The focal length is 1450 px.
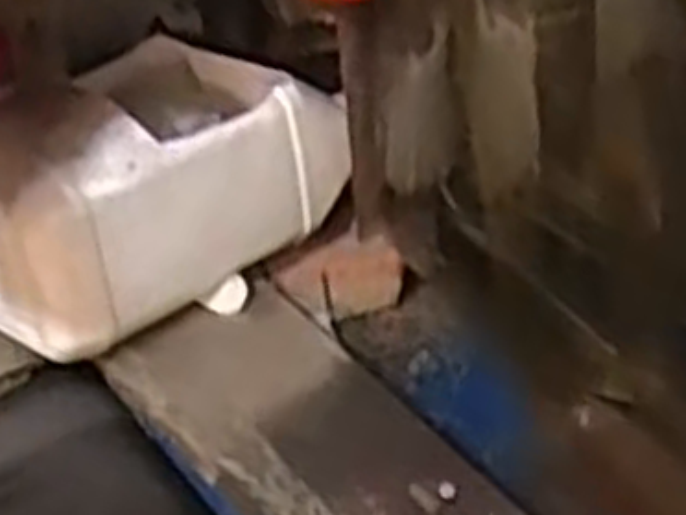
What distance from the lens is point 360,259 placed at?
1048 millimetres

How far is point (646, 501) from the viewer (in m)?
0.877

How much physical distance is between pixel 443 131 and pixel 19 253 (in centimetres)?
27.9

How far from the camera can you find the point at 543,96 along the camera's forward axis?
2.727ft

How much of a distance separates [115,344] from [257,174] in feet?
0.485

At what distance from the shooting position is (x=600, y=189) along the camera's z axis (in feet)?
2.765

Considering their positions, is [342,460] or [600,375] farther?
[600,375]

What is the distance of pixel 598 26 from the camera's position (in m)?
0.768

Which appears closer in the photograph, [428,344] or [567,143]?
[567,143]

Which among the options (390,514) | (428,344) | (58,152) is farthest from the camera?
(428,344)

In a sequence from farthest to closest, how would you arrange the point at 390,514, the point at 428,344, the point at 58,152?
the point at 428,344
the point at 58,152
the point at 390,514

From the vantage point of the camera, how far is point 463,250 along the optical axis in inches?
39.09

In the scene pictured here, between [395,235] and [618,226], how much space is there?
0.226 metres

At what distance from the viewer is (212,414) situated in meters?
0.908

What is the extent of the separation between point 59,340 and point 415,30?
295mm

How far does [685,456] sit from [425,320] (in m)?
0.225

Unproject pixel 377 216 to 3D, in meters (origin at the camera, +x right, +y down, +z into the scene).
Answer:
(0.024, -0.029, 1.033)

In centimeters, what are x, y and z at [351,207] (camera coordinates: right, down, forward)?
(0.6, -3.6, 103.8)

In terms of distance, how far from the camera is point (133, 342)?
38.20 inches

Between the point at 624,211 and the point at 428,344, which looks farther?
the point at 428,344

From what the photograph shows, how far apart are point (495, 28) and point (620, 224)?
0.445 ft

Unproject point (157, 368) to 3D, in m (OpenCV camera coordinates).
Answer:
(-0.122, 0.073, 0.954)

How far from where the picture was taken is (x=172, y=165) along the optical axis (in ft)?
3.045
